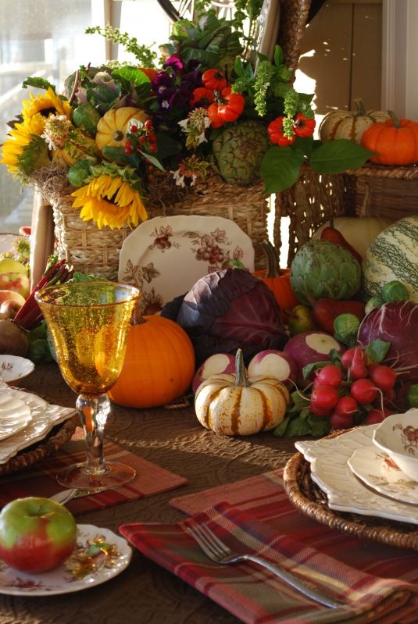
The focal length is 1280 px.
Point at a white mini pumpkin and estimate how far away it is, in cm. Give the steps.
Location: (241, 402)
Edges: (194, 403), (289, 401)
Size in the image = √((289 - 194)² + (403 - 401)²) = 95 px
True size ≈ 10.4 cm
Depth = focal length · true size / size in the image = 1280 · 10.4 / 95 = 140.1 cm
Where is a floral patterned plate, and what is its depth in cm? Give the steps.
Location: (179, 255)
Edges: (118, 276), (244, 233)
Size in the image = √((244 - 118)² + (276 - 233)²) = 133 px
True size ≈ 18.2 cm
Depth = focal length · true size / size in the image = 1280 · 18.2 / 133 = 175.2 cm
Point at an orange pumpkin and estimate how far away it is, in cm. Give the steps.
Location: (154, 364)
Edges: (136, 407), (172, 321)
Size in the image = √((172 - 136)² + (407 - 321)²) = 93 px
True size ≈ 11.0 cm
Depth = focal length · true size / size in the image = 1280 · 11.0 / 93 = 151.4 cm
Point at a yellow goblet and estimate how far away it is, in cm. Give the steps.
Location: (91, 365)
Edges: (86, 281), (97, 490)
Size in the image = √((97 - 86)² + (490 - 281)²) = 209 px
True size ≈ 20.4 cm
Depth = focal length · true size / size in the image = 1280 · 20.4 / 209 = 124.9 cm
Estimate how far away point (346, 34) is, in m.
1.961
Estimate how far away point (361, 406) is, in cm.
138.4
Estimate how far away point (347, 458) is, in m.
1.206
